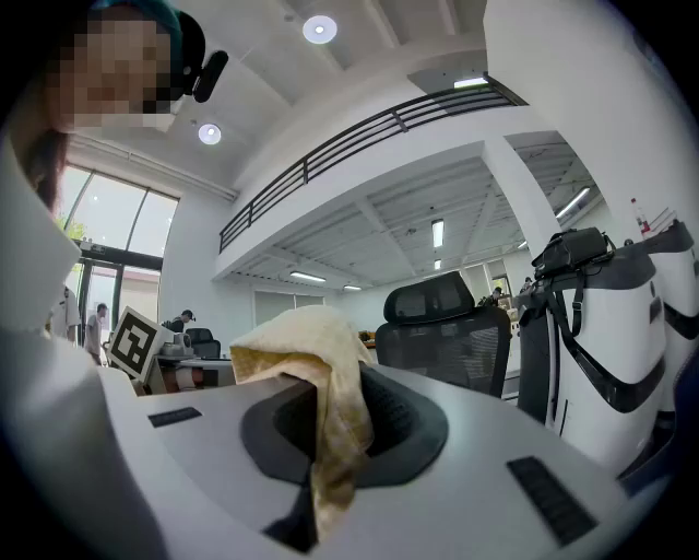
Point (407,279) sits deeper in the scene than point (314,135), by 3.99 m.
